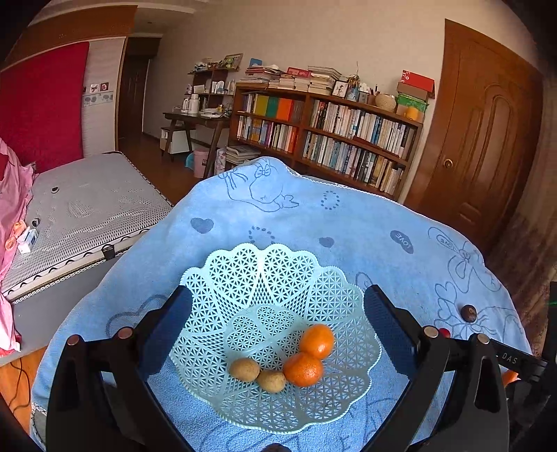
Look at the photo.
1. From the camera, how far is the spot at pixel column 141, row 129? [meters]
4.16 meters.
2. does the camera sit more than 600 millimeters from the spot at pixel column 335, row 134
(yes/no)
Yes.
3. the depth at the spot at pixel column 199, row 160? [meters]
2.36 meters.
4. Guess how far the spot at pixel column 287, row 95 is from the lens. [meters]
1.52 meters.
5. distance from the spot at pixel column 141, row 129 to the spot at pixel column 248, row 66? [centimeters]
394 centimeters.
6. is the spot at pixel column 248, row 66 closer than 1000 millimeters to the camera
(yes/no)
No.
